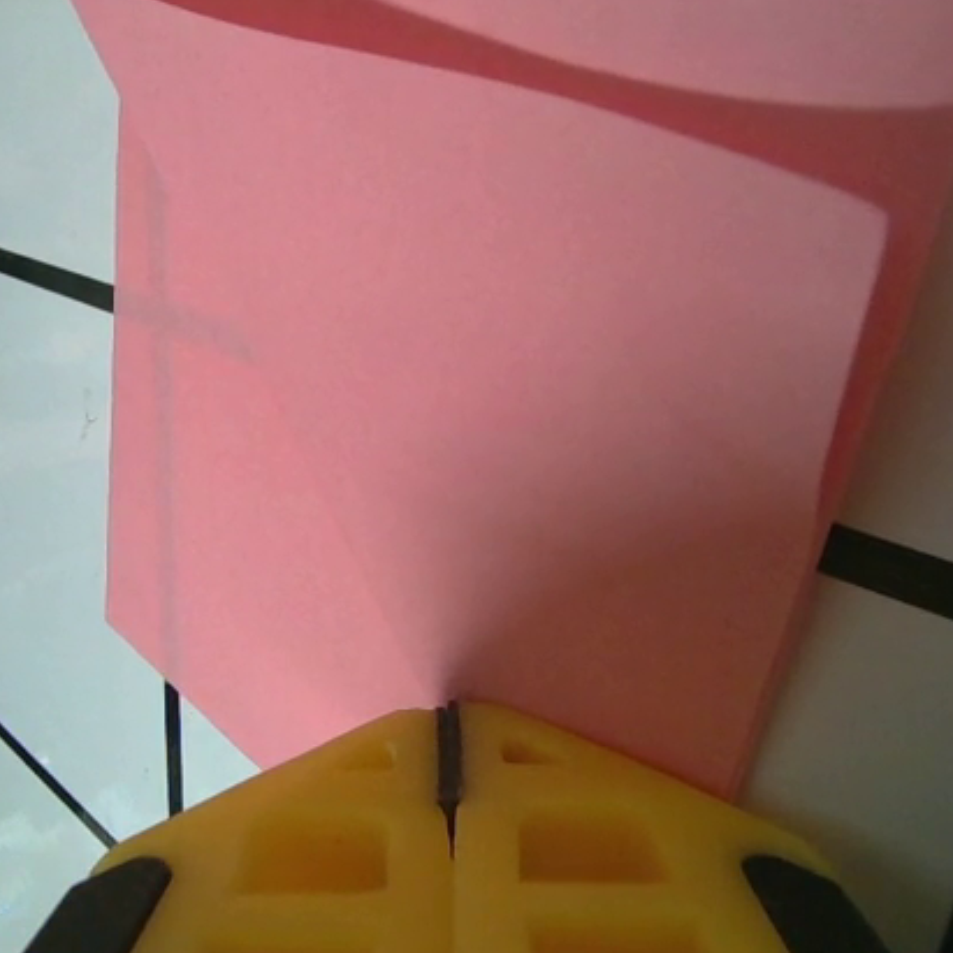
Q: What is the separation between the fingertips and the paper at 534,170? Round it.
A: 6 centimetres
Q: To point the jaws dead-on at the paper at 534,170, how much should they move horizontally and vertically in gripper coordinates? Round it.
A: right by 1 centimetre and up by 6 centimetres
